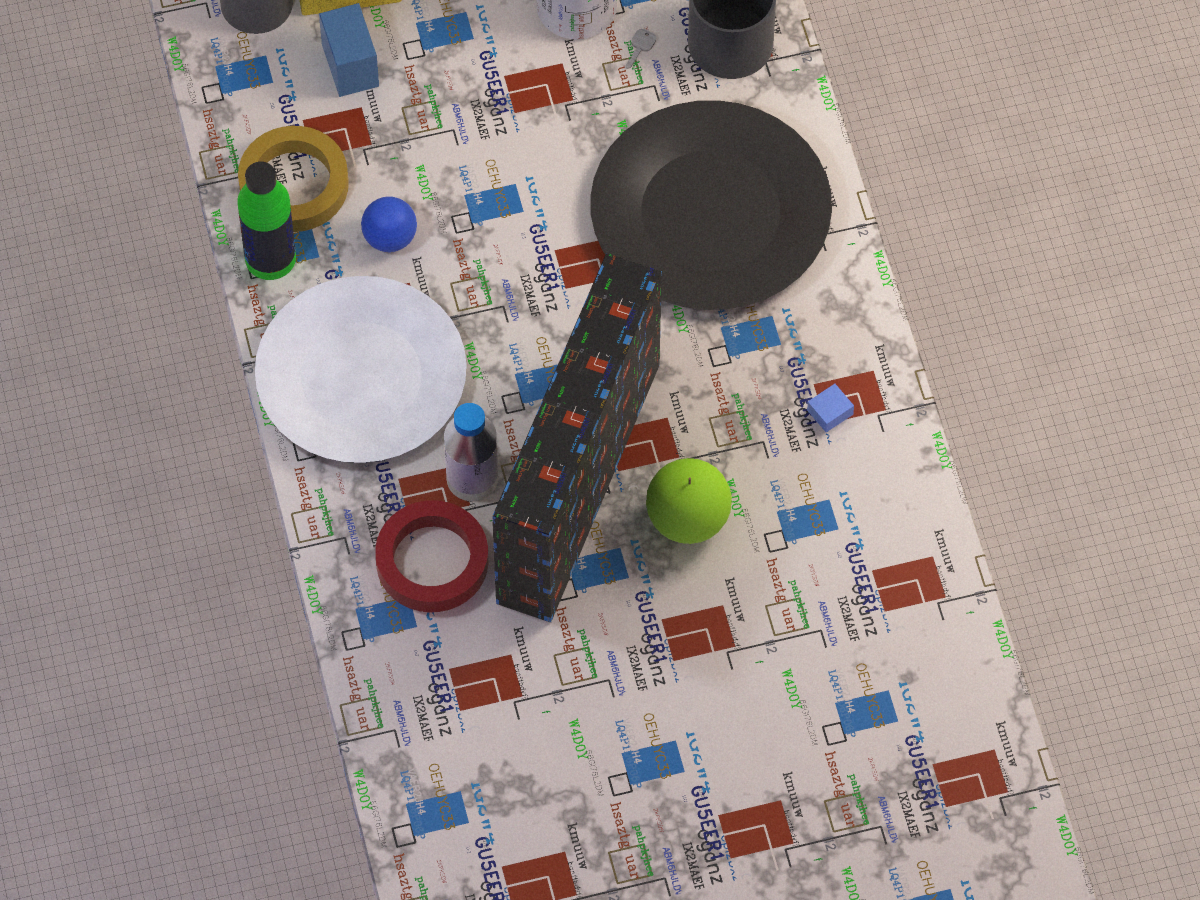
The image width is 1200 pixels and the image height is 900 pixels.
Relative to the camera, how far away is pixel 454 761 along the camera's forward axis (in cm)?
468.7

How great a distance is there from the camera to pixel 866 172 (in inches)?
226.36

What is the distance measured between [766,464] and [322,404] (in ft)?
1.456

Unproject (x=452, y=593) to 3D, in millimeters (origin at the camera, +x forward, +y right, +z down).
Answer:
(4741, -143, 139)

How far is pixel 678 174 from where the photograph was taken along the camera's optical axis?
195.99 inches

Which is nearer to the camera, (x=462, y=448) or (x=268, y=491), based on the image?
(x=462, y=448)

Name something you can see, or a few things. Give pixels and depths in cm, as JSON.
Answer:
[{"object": "plate", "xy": [713, 203], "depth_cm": 496.3}, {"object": "key", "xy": [641, 44], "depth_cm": 504.9}]

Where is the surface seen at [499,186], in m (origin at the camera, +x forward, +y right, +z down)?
(4.976, -0.102, -0.267)

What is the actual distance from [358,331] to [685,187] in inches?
14.47

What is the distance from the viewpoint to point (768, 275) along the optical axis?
4915 millimetres

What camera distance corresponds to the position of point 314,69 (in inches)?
198.40

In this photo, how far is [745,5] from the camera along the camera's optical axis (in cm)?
506.2

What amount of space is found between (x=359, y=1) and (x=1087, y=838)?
4.008ft

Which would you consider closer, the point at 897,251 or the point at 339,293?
the point at 339,293

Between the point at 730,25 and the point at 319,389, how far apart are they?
1.943 ft

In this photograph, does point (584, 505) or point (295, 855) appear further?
point (295, 855)

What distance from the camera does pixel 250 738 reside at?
5.419 metres

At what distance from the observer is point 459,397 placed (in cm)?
484.4
